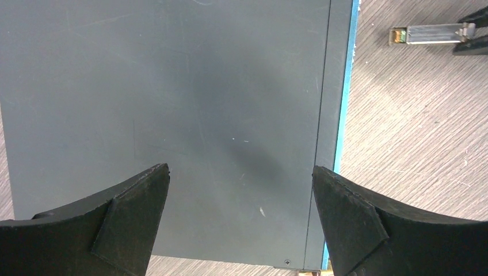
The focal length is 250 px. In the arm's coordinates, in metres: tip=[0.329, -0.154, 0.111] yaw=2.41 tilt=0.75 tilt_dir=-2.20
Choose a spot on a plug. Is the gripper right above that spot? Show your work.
Plug: pixel (426, 34)
Going straight down, the gripper lands at: (246, 153)
Gap right in the picture ~ 0.138 m
Gap up in the picture ~ 0.093 m
Picture right, in the arm's axes = (cos(yaw), sin(yaw)) = (cos(2.41), sin(2.41)) = (-0.744, 0.668)
Picture up, in the arm's axes = (-sin(yaw), cos(yaw)) = (-0.668, -0.744)
Move = gap right * picture right + gap up * picture up = 0.138 * (-0.744, 0.668) + 0.093 * (-0.668, -0.744) = (-0.165, 0.023) m
Target = tip + move = (0.329, -0.154) + (-0.165, 0.023) = (0.164, -0.131) m
Distance to move = sqrt((-0.165)**2 + 0.023**2) = 0.167 m
Lined up (within 0.02 m)? 0.167 >= 0.02, so no
